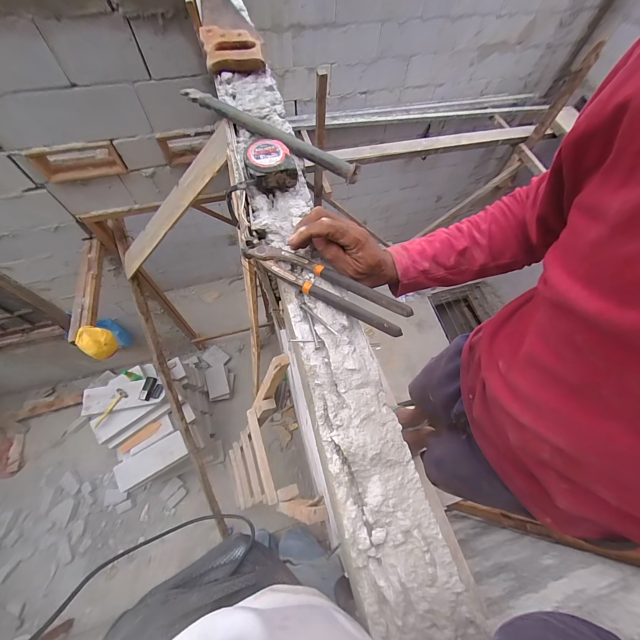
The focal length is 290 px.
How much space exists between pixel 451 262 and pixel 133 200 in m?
1.777

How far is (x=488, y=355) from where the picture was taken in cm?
43.3

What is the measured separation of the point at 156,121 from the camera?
1.320 m

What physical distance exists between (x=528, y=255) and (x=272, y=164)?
1.190 feet

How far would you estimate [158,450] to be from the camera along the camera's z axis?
235.2cm

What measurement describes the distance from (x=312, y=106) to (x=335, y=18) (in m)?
0.544

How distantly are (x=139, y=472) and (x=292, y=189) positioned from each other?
264.4 cm

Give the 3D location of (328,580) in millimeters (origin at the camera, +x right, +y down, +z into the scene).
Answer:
(12, 379, 429)

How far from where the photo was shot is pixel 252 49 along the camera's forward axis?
0.555 meters

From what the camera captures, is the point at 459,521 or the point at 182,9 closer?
the point at 182,9

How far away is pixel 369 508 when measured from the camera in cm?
26.5

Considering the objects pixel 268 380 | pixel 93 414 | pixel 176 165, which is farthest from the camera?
pixel 93 414

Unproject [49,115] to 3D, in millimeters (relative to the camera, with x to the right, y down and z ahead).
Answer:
(-1080, -820, 1179)

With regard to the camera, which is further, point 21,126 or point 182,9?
point 21,126

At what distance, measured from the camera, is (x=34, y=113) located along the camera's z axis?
1160 mm

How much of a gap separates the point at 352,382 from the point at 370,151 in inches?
87.81

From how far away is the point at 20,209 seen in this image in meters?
1.450

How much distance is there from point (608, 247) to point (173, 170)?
1.790 m

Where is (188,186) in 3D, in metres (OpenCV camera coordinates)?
(-0.639, -0.645, 1.429)

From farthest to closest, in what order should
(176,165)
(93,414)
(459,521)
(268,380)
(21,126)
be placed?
(93,414) > (459,521) > (176,165) > (21,126) > (268,380)

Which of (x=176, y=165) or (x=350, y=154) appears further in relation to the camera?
(x=350, y=154)

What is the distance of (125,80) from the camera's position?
1204 millimetres

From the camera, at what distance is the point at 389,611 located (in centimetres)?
24.2
